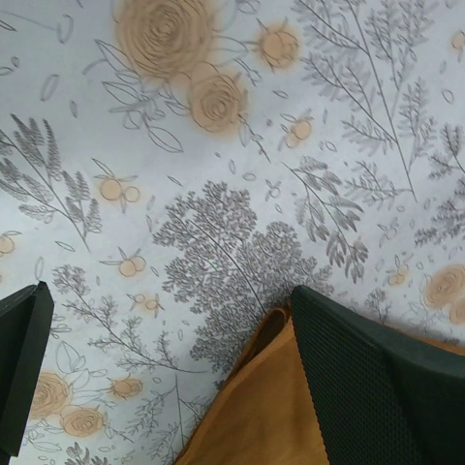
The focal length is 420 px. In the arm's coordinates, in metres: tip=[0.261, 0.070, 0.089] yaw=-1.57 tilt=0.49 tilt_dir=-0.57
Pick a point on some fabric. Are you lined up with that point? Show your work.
Fabric: at (176, 157)
Going straight down, the gripper lands at: (128, 207)
Error right in the image ≈ 0.026 m
Error up in the image ≈ 0.026 m
Image right, in the arm's axes = (cos(yaw), sin(yaw)) = (cos(-1.57), sin(-1.57)) = (0.001, -1.000)
Image up, in the arm's axes = (-sin(yaw), cos(yaw)) = (1.000, 0.001)
Move = error right × image right + error up × image up = 0.026 × (0.001, -1.000) + 0.026 × (1.000, 0.001) = (0.026, -0.026) m
New position = tip + move = (0.261, 0.070) + (0.026, -0.026) = (0.287, 0.044) m
Length of the move = √(0.026² + (-0.026)²) = 0.037 m
Lined up (within 0.02 m)? 0.037 ≥ 0.02, so no
